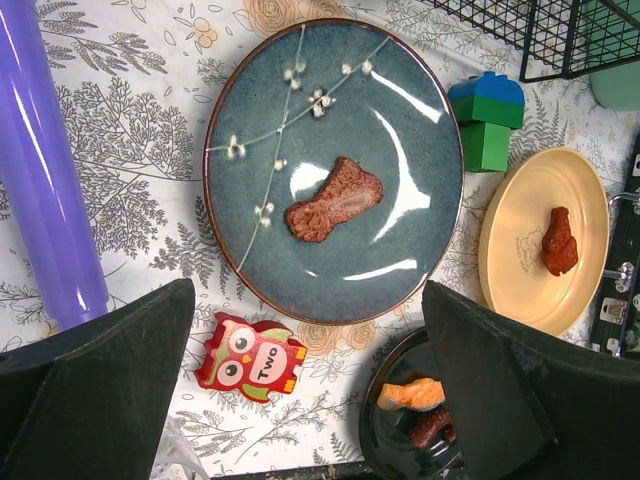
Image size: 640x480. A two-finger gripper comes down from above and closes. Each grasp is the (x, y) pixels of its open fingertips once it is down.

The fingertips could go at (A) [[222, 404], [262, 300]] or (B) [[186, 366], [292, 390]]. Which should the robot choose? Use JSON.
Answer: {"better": "B", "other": "blocked"}

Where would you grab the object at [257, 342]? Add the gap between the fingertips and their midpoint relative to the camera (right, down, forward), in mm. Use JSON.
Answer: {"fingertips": [[185, 358], [301, 370]], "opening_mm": 89, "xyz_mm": [-46, 87, 281]}

